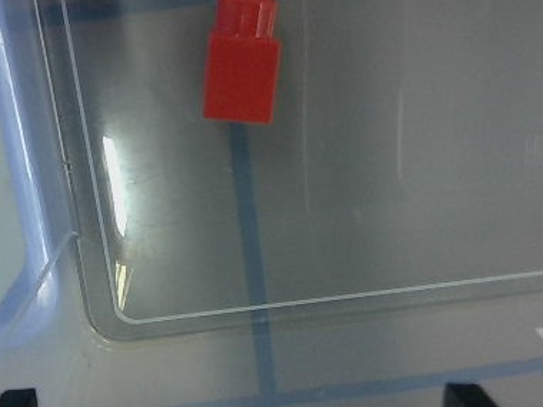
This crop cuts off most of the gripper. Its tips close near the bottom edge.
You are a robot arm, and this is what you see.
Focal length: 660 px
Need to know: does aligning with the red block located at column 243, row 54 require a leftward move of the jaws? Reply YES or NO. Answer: NO
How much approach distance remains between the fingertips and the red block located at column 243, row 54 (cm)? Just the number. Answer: 13.9
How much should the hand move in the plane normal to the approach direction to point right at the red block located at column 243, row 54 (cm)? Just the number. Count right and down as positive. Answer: (1.2, -9.0)
